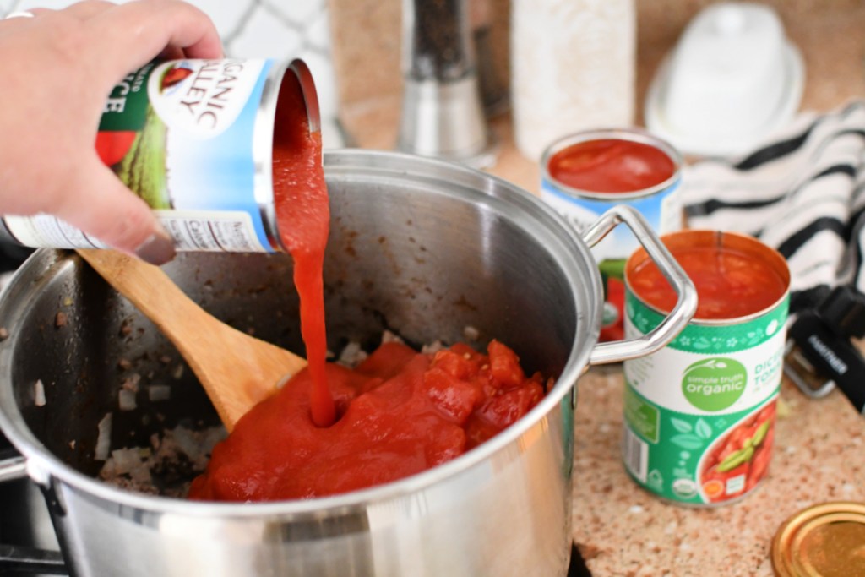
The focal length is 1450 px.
The green and white can at <705, 389> is approximately 6.9 centimeters in width.
From one end to the other, the can rim at <720, 242> is roughly 7.5 centimeters.
A ruler laid along the green and white can at <705, 389> would read about 12.3 centimeters.
Straight-line distance, the wooden spoon at <201, 335> to the green and white can at <705, 389>: 23.8 centimeters.
